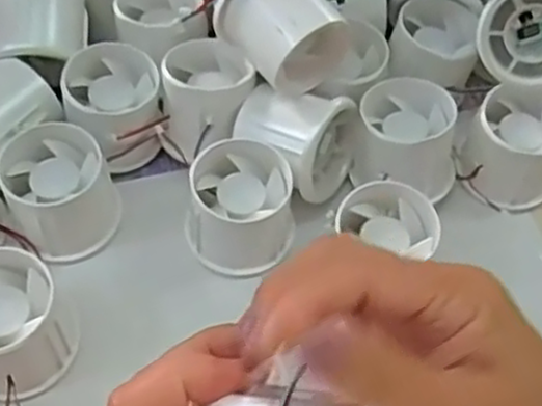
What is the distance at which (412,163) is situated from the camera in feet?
1.295

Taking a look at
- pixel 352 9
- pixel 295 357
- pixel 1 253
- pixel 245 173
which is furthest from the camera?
pixel 352 9

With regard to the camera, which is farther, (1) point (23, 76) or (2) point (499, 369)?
(1) point (23, 76)

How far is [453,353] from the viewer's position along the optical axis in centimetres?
22.8

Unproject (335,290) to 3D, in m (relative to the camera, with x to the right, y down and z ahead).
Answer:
(0.019, 0.026, 0.225)

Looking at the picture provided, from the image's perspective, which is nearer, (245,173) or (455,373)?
(455,373)

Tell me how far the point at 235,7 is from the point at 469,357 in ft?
0.735

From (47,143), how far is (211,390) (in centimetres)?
20.4

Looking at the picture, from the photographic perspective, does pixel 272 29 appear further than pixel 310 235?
No

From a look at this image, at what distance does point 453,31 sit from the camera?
1.469 feet

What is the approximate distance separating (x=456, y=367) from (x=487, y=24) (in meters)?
0.236

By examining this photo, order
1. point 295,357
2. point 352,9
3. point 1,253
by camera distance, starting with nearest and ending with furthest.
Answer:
point 295,357 < point 1,253 < point 352,9

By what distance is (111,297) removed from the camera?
0.394 meters

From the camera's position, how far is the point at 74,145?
394 millimetres

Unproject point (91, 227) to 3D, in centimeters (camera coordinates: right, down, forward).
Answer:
(-9.2, 1.3, 39.0)

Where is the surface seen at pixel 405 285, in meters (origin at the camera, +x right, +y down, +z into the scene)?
(0.041, 0.025, 0.230)

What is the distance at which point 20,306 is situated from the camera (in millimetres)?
345

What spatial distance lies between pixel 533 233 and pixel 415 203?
0.088 m

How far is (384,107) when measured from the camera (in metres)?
0.412

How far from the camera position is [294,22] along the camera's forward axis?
365 mm

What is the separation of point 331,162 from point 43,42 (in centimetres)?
17.3

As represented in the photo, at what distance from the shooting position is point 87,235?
39.2 centimetres

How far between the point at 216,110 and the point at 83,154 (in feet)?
0.239
